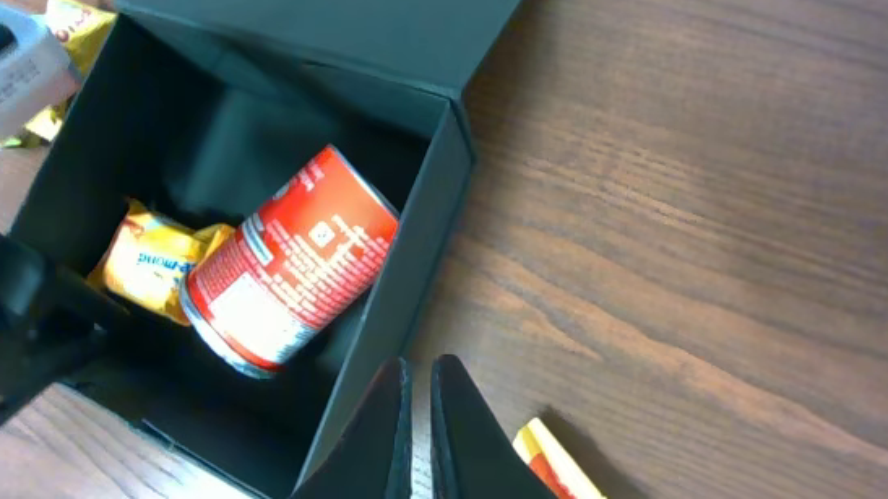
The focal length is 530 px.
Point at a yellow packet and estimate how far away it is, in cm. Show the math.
Position in the image: (156, 249)
Edge pixels: (137, 303), (176, 222)
Size in pixels = sqrt((176 - 137)**2 + (303 - 222)**2) = 90 px
True size ~ 5.0 cm
Depth = focal length * true size / size in pixels = 530 * 5.0 / 90 = 29.4 cm
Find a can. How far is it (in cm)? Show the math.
Position in the image: (280, 280)
Edge pixels: (208, 345), (375, 190)
Size in pixels = sqrt((375 - 208)**2 + (345 - 190)**2) = 228 px
True size ~ 10.2 cm
Depth = focal length * true size / size in pixels = 530 * 10.2 / 228 = 23.7 cm
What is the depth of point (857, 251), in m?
0.250
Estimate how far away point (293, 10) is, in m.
0.268
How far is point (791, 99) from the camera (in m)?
0.274
